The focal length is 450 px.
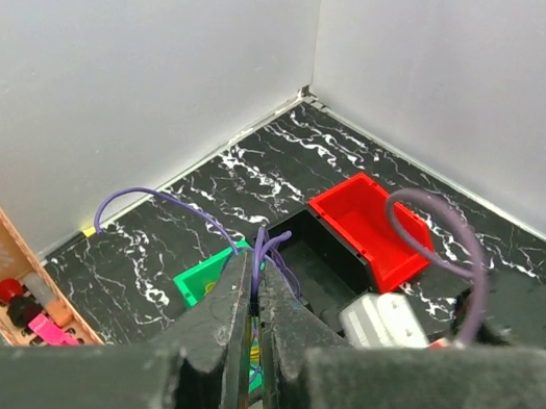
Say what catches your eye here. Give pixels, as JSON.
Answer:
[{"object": "purple strands", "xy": [256, 260]}]

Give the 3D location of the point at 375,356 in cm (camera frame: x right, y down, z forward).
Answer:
(0.8, 1.1, 3.4)

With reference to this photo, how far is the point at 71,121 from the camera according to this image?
0.661 m

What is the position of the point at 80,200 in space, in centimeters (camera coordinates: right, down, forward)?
(-32.4, -0.7, 75.0)

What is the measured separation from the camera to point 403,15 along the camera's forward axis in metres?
0.799

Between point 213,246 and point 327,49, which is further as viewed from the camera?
point 327,49

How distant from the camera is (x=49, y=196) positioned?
0.699 meters

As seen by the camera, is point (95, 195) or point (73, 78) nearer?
point (73, 78)

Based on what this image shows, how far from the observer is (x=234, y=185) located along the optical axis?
2.793 feet

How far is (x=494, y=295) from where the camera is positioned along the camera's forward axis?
307mm

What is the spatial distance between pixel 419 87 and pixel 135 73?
20.22 inches

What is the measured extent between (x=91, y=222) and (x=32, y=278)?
143 millimetres

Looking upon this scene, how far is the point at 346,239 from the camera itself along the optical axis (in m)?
0.671

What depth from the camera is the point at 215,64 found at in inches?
31.84

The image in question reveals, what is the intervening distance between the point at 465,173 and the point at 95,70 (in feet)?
2.244

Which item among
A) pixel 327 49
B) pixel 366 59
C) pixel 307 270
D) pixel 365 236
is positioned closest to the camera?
pixel 307 270

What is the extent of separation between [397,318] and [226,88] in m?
0.675

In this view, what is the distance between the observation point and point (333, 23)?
3.030 ft
